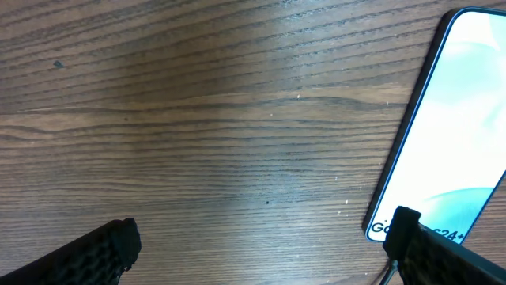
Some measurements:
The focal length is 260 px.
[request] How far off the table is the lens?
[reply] The camera is 15.3 cm above the table.
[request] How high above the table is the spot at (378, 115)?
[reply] Measured up from the table, the spot at (378, 115) is at 0.0 cm.
